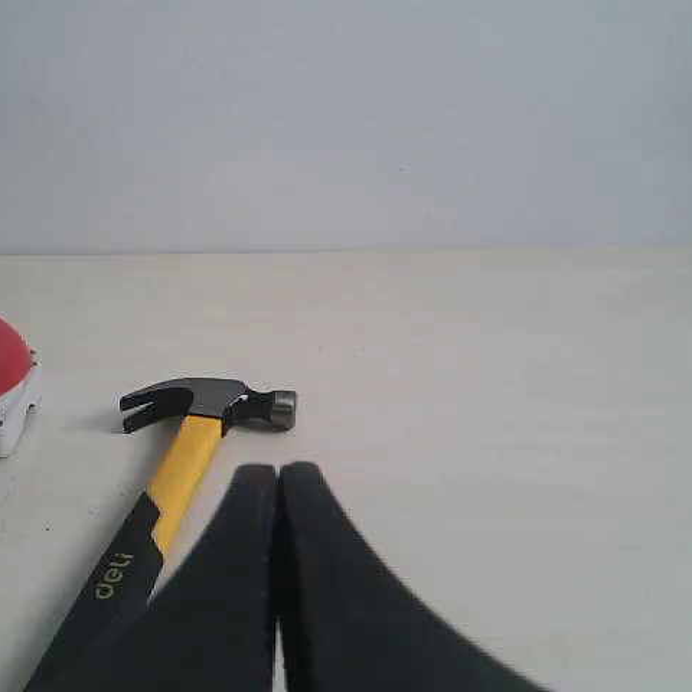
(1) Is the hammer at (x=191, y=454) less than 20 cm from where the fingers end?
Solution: nope
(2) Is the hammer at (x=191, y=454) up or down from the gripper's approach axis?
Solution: down
